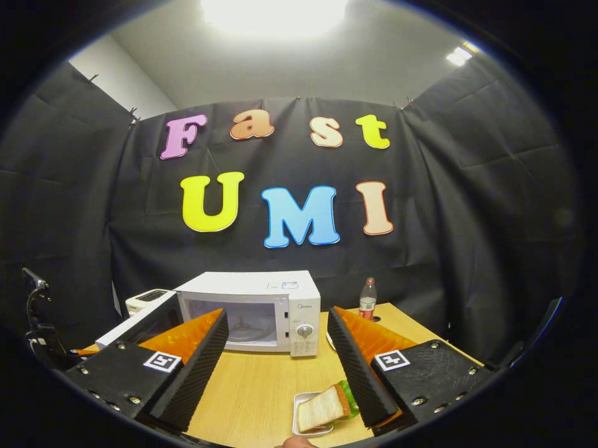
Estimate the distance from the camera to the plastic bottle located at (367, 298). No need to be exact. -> About 0.67 metres.
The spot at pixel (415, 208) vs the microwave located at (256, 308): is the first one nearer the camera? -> no
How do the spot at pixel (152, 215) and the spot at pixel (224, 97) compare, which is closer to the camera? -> The spot at pixel (152, 215), it seems.
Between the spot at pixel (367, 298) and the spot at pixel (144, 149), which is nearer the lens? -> The spot at pixel (367, 298) is nearer the lens.
